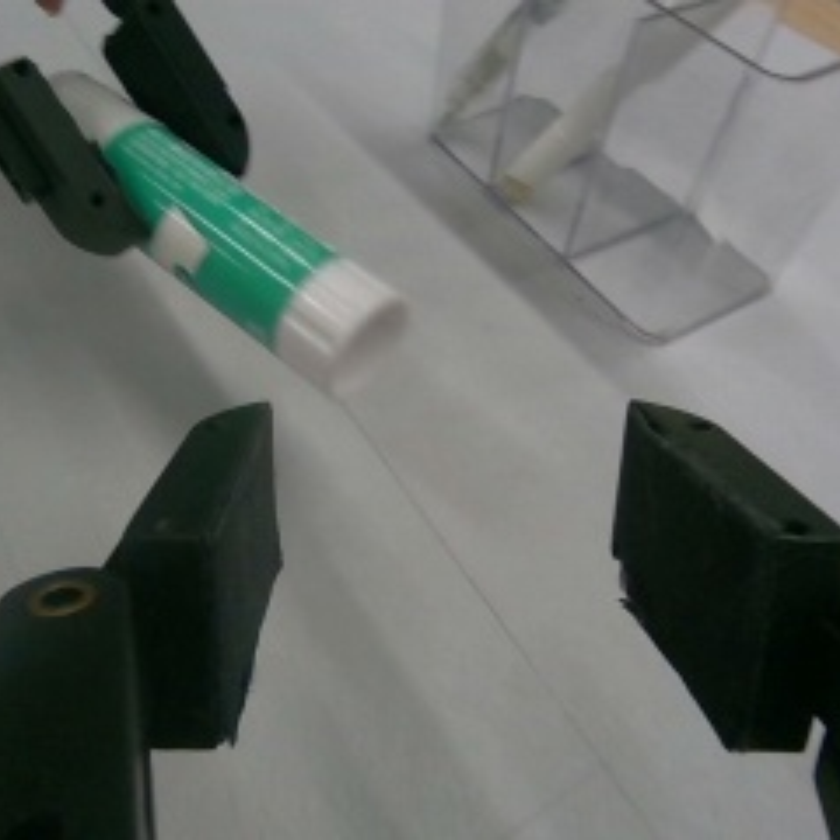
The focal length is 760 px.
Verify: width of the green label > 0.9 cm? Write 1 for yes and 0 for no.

1

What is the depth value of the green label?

It's about 14.9 cm away.

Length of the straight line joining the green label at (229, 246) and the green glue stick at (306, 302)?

Around 2.0 cm.

